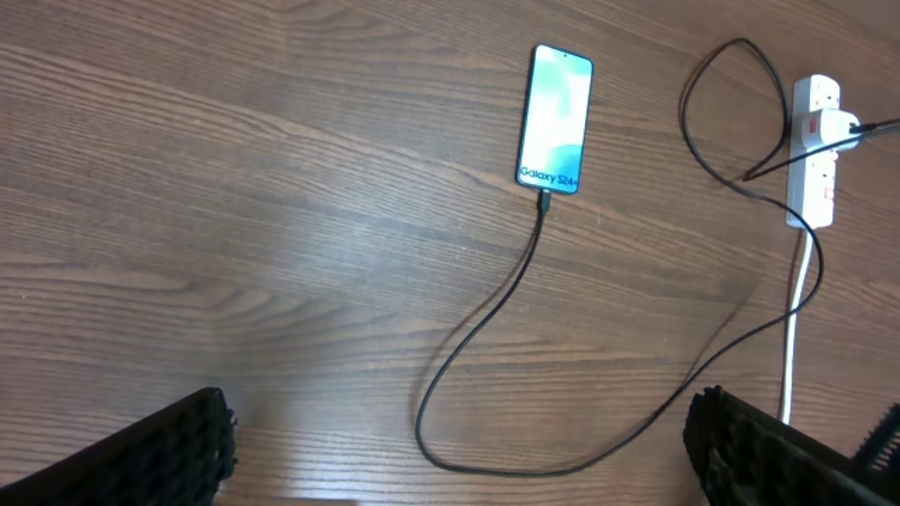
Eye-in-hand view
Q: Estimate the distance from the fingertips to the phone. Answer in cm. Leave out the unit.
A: 44.1
